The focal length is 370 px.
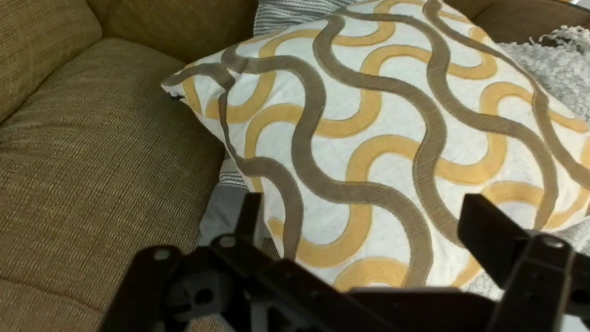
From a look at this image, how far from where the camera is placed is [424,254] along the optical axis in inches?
12.51

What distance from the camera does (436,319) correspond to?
86 mm

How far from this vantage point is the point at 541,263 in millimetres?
98

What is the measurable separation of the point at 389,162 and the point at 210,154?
1.033 ft

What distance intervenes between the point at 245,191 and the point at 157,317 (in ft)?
1.48

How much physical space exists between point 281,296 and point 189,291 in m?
0.04

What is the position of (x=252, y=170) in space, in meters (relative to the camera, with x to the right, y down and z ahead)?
(-0.047, 0.005, 0.400)

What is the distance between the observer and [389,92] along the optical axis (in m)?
0.39

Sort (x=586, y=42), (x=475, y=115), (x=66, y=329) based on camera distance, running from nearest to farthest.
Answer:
(x=475, y=115), (x=66, y=329), (x=586, y=42)

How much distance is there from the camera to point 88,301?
44.5 cm

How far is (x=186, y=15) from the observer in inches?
26.88

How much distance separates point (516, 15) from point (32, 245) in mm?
870

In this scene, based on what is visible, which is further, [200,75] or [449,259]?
[200,75]

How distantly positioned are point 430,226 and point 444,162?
0.07 metres

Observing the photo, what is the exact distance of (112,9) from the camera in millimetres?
664

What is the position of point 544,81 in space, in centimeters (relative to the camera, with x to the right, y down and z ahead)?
(37.6, -12.7, 55.8)

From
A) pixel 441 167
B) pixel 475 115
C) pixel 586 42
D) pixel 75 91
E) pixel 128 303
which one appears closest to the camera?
pixel 128 303

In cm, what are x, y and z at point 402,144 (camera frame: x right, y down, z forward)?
(10.5, -2.1, 36.0)

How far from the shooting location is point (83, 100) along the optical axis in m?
0.52

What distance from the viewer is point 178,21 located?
68.5cm

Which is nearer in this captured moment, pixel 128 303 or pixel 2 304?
pixel 128 303

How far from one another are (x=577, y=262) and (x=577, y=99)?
0.53m

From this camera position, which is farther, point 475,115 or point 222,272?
point 475,115
